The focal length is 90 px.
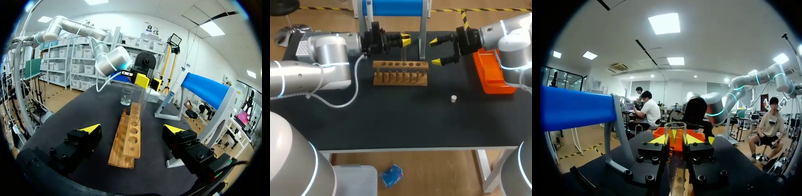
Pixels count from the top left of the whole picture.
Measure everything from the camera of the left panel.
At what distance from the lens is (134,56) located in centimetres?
173.8

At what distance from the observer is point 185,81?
31.2cm

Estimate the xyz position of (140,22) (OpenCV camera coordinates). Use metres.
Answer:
(0.226, -2.117, 1.811)

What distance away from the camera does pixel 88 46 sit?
2077 millimetres

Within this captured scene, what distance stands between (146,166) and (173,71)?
8.479ft

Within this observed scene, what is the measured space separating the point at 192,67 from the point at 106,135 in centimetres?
299.6

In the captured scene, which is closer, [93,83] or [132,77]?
[132,77]

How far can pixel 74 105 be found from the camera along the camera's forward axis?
1.212ft

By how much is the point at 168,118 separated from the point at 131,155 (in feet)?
1.191

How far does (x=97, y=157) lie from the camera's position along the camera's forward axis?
179 mm

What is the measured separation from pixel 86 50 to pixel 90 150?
2309 millimetres

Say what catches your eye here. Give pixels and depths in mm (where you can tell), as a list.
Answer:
- rack [129, 139]: 182 mm
- small glass beaker [126, 97]

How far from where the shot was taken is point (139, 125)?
0.754 ft

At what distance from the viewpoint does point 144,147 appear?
250mm

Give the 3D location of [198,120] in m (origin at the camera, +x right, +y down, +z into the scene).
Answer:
(1.962, 0.744, 1.978)

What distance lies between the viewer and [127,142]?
0.555 ft

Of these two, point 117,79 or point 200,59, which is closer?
point 117,79

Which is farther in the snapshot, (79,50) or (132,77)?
(79,50)
